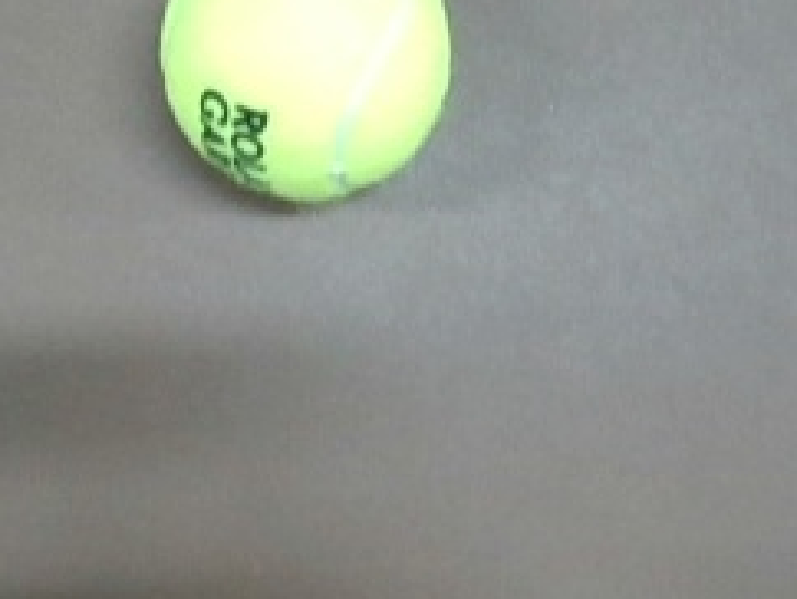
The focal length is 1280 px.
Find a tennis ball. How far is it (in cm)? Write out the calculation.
Pixel: (304, 27)
Edges: (163, 54), (449, 54)
Size in the image = 449 - 163 = 286 px
True size ≈ 6.5 cm
Distance = focal length * true size / size in the image = 1280 * 6.5 / 286 = 29.1 cm
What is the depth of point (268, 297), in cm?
33.2
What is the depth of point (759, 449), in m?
0.338
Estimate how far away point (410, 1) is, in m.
0.281
